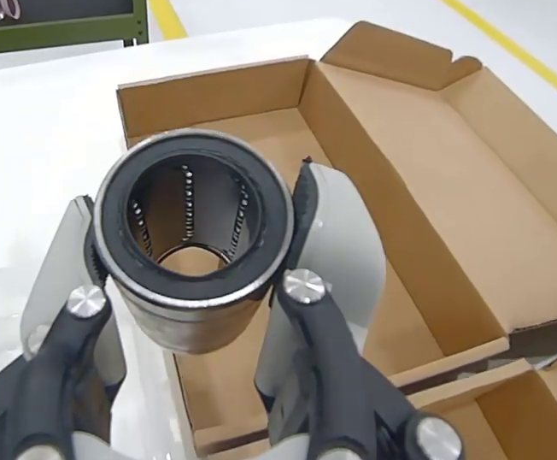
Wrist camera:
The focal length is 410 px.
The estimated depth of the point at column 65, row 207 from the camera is 36.9 cm.
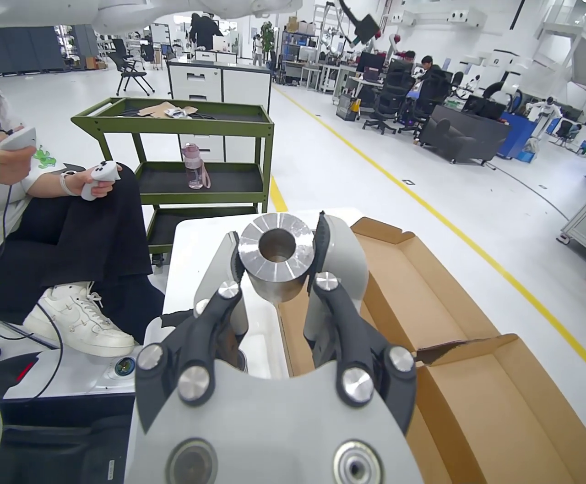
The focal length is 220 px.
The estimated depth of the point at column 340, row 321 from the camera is 7.4 cm.
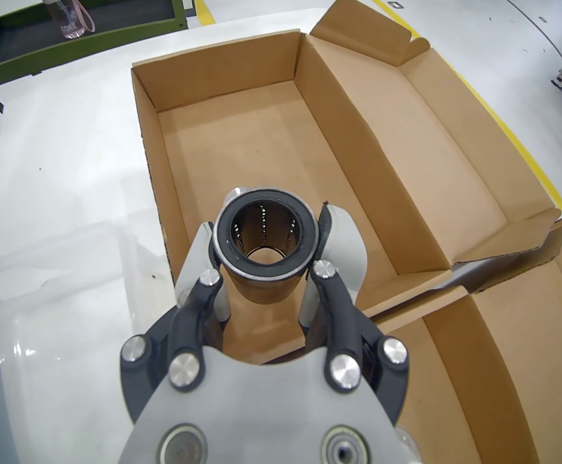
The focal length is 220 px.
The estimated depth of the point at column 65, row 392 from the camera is 18.4 cm.
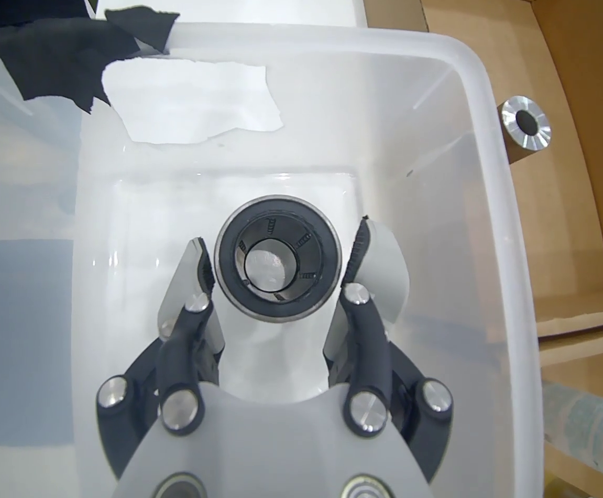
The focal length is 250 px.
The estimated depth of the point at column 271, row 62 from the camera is 8.8 cm.
